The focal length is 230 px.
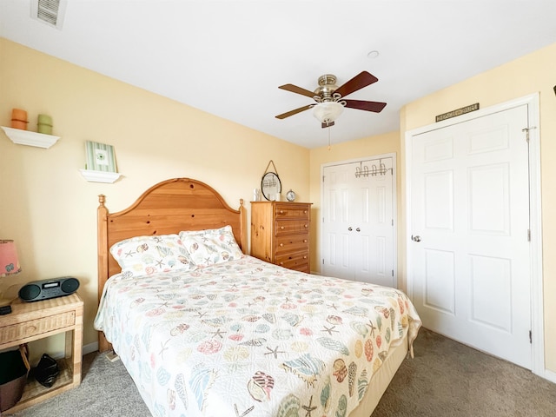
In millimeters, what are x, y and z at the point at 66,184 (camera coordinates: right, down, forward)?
(-1742, -197, 1872)

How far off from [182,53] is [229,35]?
1.50ft

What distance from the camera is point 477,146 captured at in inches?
81.4

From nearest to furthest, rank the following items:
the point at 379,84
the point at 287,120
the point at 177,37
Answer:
the point at 177,37
the point at 379,84
the point at 287,120

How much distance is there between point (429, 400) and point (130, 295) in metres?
2.09

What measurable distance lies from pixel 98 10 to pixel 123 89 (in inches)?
34.3

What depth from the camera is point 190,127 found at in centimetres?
268

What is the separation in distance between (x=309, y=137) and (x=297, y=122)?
0.68 metres

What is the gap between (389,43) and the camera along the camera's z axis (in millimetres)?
1650

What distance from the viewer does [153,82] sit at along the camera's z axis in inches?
87.0

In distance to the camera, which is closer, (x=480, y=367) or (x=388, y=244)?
(x=480, y=367)

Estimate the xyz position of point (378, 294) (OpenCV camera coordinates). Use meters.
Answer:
(0.68, 0.58, 1.55)

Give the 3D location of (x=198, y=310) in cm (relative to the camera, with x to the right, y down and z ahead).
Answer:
(-45, 58, 130)

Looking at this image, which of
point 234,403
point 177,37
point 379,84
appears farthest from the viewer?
point 379,84

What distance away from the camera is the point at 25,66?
1.73 meters

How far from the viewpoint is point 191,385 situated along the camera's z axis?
0.80 meters

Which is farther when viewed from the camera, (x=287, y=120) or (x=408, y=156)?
(x=287, y=120)

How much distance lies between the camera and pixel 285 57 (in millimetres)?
1803

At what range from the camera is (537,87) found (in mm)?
1752

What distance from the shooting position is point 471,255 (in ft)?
6.95

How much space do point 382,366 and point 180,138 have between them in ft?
8.97

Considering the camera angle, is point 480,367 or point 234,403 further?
point 480,367

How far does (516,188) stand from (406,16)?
159cm
